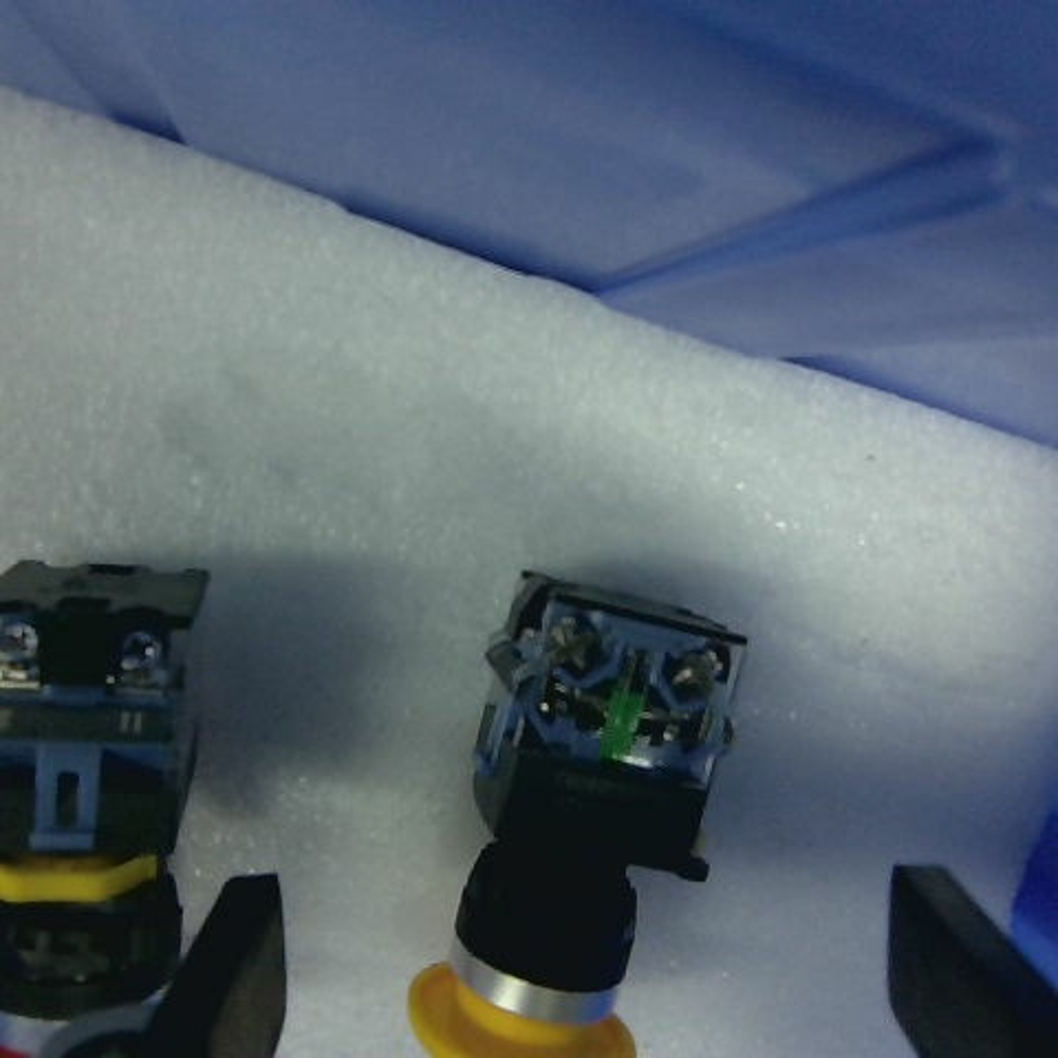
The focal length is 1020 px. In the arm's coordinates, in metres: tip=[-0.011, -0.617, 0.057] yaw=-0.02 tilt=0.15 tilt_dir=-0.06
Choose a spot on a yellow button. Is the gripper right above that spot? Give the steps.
Yellow button: at (587, 770)
Spot straight below the gripper: (577, 896)
Gap right in the picture ≈ 0.002 m
Gap up in the picture ≈ 0.021 m
Picture right, in the arm's axes = (cos(yaw), sin(yaw)) = (cos(-0.02), sin(-0.02)) = (1.000, -0.020)
Picture up, in the arm's axes = (-sin(yaw), cos(yaw)) = (0.020, 1.000)
Move = gap right * picture right + gap up * picture up = 0.002 * (1.000, -0.020) + 0.021 * (0.020, 1.000) = (0.002, 0.021) m
Target = tip + move = (-0.011, -0.617) + (0.002, 0.021) = (-0.009, -0.596) m
Distance to move = sqrt(0.002^2 + 0.021^2) = 0.021 m
Lined up (within 0.02 m)? 0.021 >= 0.02, so no
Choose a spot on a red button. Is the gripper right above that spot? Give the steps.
Red button: at (76, 792)
Spot straight below the gripper: (577, 896)
Gap right in the picture ≈ -0.071 m
Gap up in the picture ≈ 0.027 m
Picture right, in the arm's axes = (cos(yaw), sin(yaw)) = (cos(-0.02), sin(-0.02)) = (1.000, -0.020)
Picture up, in the arm's axes = (-sin(yaw), cos(yaw)) = (0.020, 1.000)
Move = gap right * picture right + gap up * picture up = -0.071 * (1.000, -0.020) + 0.027 * (0.020, 1.000) = (-0.070, 0.028) m
Target = tip + move = (-0.011, -0.617) + (-0.070, 0.028) = (-0.081, -0.589) m
Distance to move = sqrt((-0.070)^2 + 0.028^2) = 0.075 m
Lined up (within 0.02 m)? 0.075 >= 0.02, so no
